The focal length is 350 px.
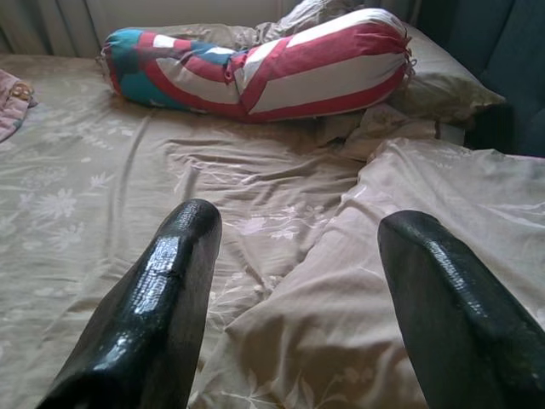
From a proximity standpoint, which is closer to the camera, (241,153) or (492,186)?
(492,186)

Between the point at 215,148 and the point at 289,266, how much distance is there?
0.38 m

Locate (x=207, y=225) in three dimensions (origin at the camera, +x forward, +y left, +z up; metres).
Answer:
(0.090, 0.018, -0.005)

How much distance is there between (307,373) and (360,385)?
5.1 cm

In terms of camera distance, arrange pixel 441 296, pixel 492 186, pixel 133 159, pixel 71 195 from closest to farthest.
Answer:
pixel 441 296 → pixel 492 186 → pixel 71 195 → pixel 133 159

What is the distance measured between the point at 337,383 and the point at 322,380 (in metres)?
0.01

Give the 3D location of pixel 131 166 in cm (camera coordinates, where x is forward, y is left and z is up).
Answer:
(71.0, 30.0, 8.1)

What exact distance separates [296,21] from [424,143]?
1.823 feet

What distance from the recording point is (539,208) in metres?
0.47

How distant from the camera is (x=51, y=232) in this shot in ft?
1.81

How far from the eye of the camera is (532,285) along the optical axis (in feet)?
1.17

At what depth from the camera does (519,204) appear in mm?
485

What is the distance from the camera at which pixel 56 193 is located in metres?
0.63

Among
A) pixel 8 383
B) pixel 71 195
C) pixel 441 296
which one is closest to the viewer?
pixel 441 296

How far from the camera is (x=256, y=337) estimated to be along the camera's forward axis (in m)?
0.36

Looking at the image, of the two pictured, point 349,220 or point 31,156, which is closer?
point 349,220

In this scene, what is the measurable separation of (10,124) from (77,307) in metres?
0.61

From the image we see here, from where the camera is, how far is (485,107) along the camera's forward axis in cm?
76.1

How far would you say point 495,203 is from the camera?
493 mm

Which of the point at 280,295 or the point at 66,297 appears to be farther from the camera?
the point at 66,297

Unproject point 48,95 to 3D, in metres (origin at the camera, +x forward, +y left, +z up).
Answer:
(0.948, 0.636, 0.308)

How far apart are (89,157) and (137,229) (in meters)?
0.28

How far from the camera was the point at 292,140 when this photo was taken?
822mm
